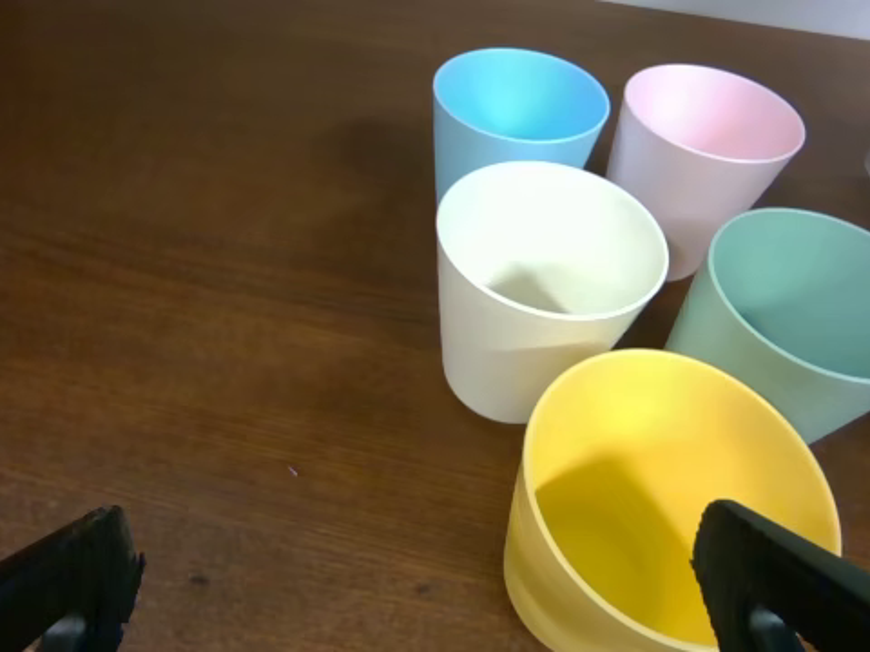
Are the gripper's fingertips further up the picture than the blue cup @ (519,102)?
No
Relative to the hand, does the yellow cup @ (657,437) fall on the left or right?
right
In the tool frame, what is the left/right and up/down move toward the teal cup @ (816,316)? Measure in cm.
15.6 right, then 2.5 down
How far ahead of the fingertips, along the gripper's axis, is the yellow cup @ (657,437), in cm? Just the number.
7.9
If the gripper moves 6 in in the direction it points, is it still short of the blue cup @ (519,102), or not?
Yes
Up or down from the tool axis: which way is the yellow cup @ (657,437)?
down
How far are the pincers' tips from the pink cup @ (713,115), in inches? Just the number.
10.7
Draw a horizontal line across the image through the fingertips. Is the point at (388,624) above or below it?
Below
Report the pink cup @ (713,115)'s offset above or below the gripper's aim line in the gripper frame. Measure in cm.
4.0 up
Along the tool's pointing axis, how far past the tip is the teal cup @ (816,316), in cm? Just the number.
13.9
